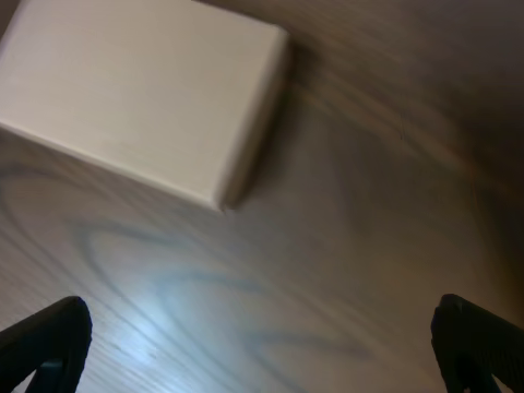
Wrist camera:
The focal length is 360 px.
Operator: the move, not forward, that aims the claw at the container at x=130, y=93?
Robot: Left 3.6 inches / up 1.3 inches.
